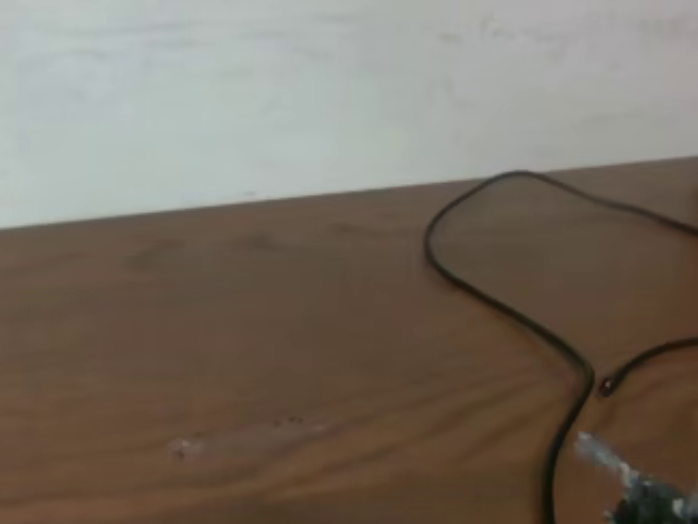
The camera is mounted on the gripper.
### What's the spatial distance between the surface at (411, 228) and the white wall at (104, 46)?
Approximately 28.5 centimetres.

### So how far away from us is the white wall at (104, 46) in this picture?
Approximately 53.6 centimetres.

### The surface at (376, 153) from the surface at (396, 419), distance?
Approximately 32.6 centimetres.

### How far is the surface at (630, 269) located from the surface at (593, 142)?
Approximately 21.0 centimetres.

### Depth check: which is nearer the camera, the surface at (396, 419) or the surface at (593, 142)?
The surface at (396, 419).

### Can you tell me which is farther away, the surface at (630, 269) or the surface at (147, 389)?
The surface at (630, 269).

